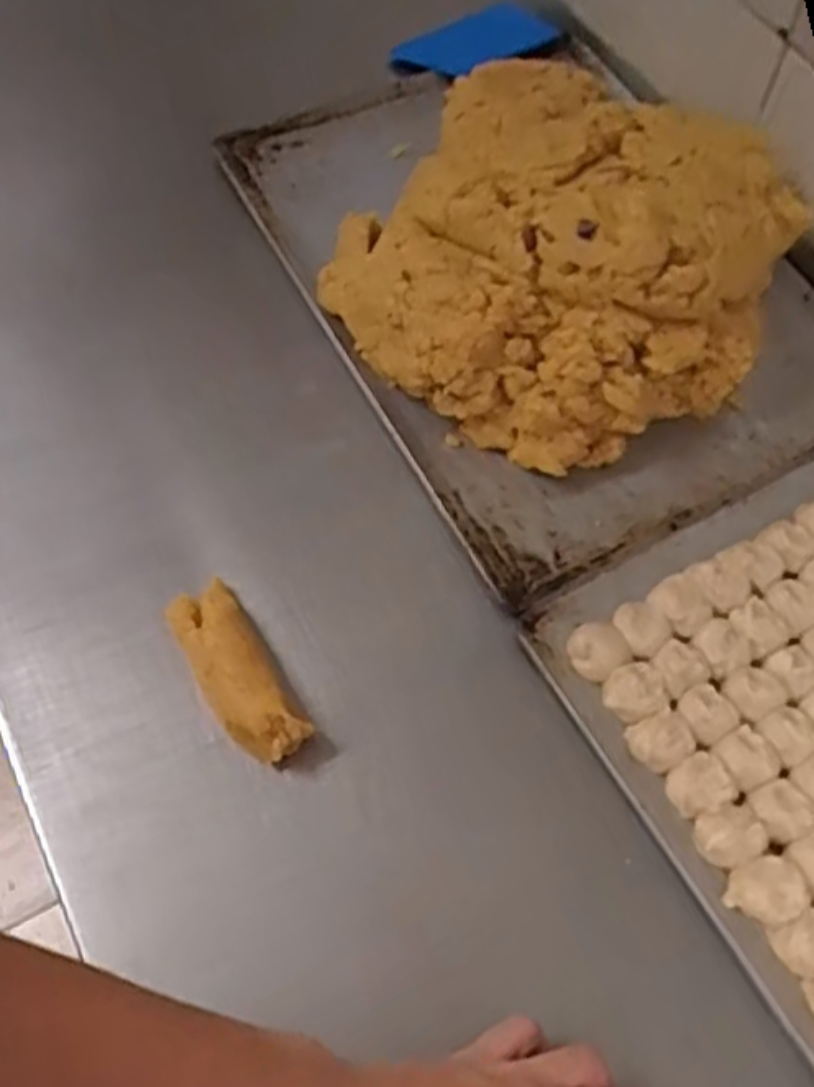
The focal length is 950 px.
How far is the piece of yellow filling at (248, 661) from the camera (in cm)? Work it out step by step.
Endpoints: (188, 595), (285, 763)
Physical size ~ 10.5 cm
Size in the image = sqrt((285 - 188)**2 + (763 - 595)**2) = 194 px
Depth = focal length * physical size / size in the image = 950 * 10.5 / 194 = 51.4 cm
